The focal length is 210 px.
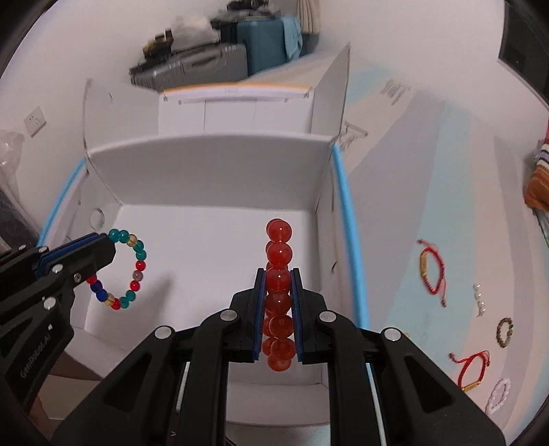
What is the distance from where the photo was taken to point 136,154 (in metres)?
0.21

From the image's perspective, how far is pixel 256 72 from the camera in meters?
0.76

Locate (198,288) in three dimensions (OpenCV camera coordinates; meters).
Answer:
(-0.096, 0.076, 0.227)

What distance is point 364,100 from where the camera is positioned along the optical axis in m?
0.58

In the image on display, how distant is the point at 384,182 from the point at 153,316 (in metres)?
0.41

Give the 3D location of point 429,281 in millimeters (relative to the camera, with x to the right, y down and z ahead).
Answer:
(206, 80, 231)

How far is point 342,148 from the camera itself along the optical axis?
15.71 inches

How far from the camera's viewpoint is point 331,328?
7.1cm

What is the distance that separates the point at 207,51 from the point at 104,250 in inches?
32.36

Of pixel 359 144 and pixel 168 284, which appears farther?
pixel 359 144

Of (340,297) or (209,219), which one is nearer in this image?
(340,297)

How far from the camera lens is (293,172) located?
23.4cm

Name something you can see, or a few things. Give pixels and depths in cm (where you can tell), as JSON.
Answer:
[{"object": "red bead bracelet", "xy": [280, 254]}, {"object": "box floor", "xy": [206, 240], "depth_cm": 26.1}, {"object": "brown bead bracelet", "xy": [504, 333]}, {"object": "white bracelet", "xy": [498, 395]}]

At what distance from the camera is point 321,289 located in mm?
222

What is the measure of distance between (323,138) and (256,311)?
6.89 inches

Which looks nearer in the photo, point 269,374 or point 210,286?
point 269,374

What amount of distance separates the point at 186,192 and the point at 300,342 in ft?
0.83

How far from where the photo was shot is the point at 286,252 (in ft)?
0.37
